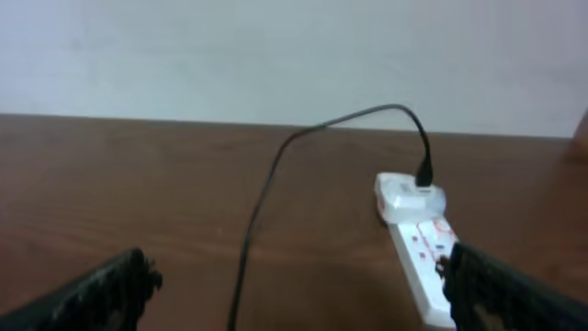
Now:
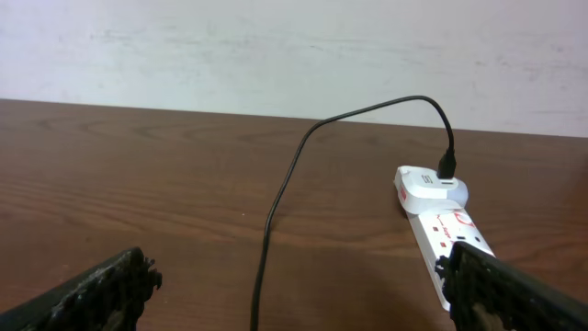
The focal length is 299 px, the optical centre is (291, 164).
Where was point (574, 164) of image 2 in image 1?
[548, 165]
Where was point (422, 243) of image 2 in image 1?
[401, 253]
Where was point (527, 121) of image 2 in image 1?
[503, 124]
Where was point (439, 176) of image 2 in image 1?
[417, 184]
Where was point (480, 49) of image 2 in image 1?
[454, 54]
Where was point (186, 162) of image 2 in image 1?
[162, 176]
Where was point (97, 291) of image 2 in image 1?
on the gripper
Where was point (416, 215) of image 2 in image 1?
[396, 225]
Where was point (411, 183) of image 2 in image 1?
[389, 192]
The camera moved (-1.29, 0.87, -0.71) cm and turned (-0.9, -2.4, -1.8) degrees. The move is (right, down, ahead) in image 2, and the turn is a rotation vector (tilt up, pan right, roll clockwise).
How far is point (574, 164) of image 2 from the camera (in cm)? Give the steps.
Same point in image 1: (548, 165)
Lens distortion: small
Without the rotation = (548, 165) rotated by (0.9, 2.4, 1.8) degrees = (570, 169)
Shift in y = 169 − 164 = 5 px, too small to triangulate
Estimated depth ≈ 45.6 cm
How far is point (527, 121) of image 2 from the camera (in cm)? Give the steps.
Same point in image 1: (503, 124)
Lens distortion: small
Without the rotation = (503, 124) rotated by (0.9, 2.4, 1.8) degrees = (524, 125)
Shift in y = 125 − 121 = 4 px, too small to triangulate
Estimated depth ≈ 58.5 cm
